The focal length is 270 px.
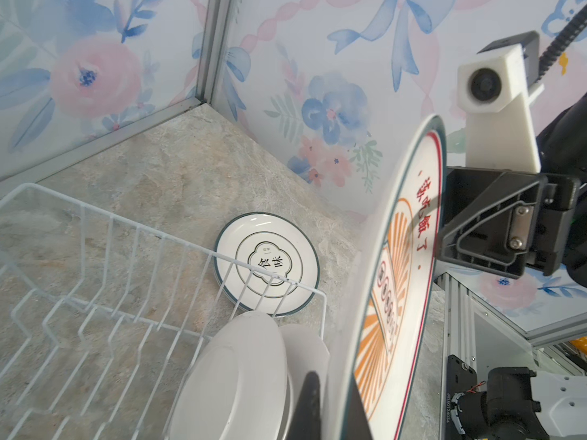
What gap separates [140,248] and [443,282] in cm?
64.7

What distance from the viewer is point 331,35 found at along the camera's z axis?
501 mm

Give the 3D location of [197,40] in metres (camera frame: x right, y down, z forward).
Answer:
(-0.187, -0.334, 0.580)

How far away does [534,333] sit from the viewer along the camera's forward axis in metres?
0.635

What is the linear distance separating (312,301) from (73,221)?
0.355 meters

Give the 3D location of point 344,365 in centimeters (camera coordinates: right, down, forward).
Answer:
(1.3, 3.5, 6.8)

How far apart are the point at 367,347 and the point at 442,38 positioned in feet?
1.609

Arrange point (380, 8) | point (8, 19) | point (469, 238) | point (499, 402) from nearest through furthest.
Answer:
point (469, 238), point (8, 19), point (499, 402), point (380, 8)

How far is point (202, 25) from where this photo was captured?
57.0 cm

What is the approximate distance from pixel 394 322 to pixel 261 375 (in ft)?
0.441

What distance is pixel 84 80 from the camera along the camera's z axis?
434 mm

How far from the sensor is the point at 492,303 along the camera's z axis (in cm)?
65.4

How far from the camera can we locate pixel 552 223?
163mm

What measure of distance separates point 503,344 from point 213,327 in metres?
0.671

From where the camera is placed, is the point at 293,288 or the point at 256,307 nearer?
the point at 256,307

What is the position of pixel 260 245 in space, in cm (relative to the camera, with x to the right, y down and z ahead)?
(-5.3, 4.3, 47.5)

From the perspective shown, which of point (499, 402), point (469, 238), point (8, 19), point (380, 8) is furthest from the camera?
point (380, 8)

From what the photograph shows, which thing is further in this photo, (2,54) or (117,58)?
(117,58)

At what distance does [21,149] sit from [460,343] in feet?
2.659

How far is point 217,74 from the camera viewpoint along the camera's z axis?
0.644m

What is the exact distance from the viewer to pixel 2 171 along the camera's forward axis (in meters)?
0.407

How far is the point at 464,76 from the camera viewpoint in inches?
6.83

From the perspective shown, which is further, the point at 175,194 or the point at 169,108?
the point at 169,108
